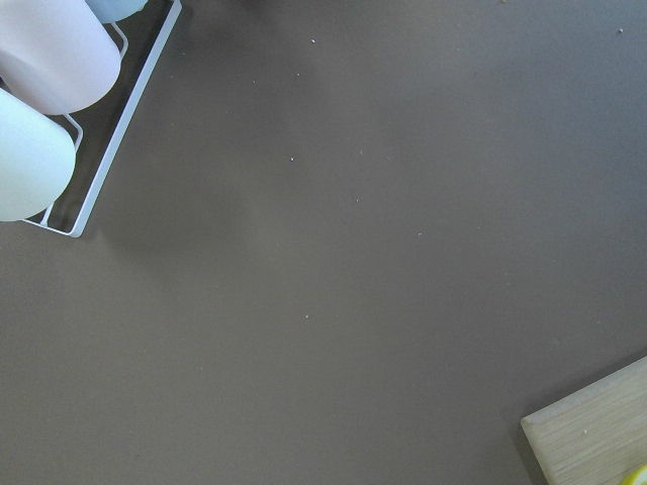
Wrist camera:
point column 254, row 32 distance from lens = 16.4 inches
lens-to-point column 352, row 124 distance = 16.0 inches
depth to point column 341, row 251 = 15.4 inches
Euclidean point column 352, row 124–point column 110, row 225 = 8.7 inches
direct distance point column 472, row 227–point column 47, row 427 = 14.8 inches
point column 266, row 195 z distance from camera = 15.6 inches
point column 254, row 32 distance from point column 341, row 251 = 8.2 inches
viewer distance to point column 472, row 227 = 15.7 inches
